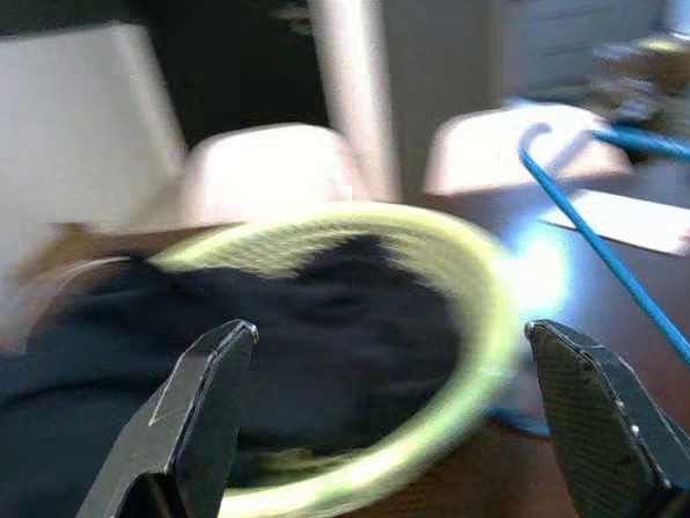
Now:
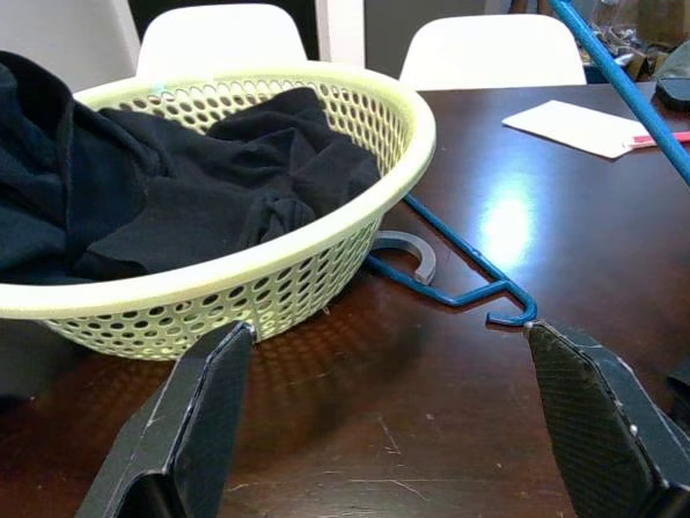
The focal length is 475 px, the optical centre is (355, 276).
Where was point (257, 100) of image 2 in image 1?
[332, 244]
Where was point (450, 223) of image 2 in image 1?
hidden
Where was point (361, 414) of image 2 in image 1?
out of view
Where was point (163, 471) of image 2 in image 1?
on the gripper
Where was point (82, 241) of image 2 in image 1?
hidden
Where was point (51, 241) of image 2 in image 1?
hidden
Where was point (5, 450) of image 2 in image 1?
out of view
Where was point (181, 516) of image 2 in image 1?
on the gripper
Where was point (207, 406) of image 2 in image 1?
on the gripper
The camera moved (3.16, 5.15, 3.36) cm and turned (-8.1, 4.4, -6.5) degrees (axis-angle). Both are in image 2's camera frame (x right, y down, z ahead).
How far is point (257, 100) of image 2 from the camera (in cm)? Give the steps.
Same point in image 1: (332, 244)
Lens distortion: small
Corrected for the turn = (332, 244) rotated by (8.1, -4.4, 6.5) degrees = (302, 171)
Shift in y = 171 − 100 = 71 px
Pixels from centre = 171 − 276 = -105 px
Depth = (focal length × move down − pixels from centre × move ahead) / shift = (475 × 5.15 − (-105) × 3.36) / 71 = (2446.25 − (-352.8)) / 71 = 2799.05 / 71 = 39.4 cm
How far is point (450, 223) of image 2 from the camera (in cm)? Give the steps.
Same point in image 1: hidden, so can't triangulate
Estimated depth ≈ 36.8 cm
